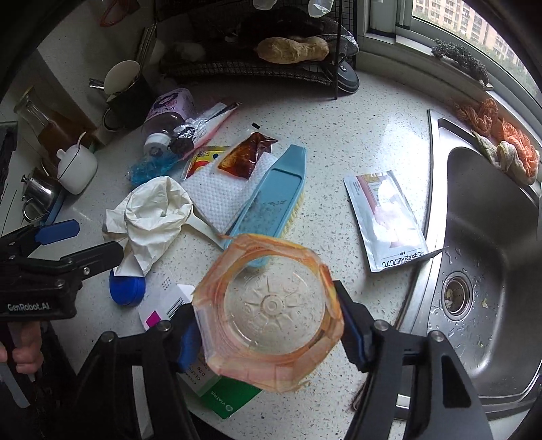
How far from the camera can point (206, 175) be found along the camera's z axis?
200 millimetres

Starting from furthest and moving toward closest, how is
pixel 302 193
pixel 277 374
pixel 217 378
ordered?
1. pixel 302 193
2. pixel 217 378
3. pixel 277 374

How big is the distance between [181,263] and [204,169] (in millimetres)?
99

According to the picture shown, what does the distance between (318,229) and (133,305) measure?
0.200 meters

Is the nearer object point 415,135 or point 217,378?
point 217,378

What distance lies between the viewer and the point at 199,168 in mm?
214

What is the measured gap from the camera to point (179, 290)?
0.152 meters

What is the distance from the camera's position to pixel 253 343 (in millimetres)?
82

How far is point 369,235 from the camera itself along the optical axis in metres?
0.165

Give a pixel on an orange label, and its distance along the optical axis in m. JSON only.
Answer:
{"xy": [248, 364], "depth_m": 0.072}

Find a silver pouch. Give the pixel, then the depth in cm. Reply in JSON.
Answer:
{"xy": [386, 220], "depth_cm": 16.6}

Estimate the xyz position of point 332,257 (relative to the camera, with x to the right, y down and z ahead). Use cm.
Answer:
(5.0, 2.2, 16.7)

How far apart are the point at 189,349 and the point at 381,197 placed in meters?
0.191

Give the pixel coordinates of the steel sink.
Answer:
[491,237]

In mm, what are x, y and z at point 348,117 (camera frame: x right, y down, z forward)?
(98, -148, 228)

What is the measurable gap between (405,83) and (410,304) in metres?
0.376

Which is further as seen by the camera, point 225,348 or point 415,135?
point 415,135

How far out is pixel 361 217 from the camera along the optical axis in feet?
0.568

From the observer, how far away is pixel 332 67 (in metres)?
0.214

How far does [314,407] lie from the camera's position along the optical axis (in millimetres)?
121
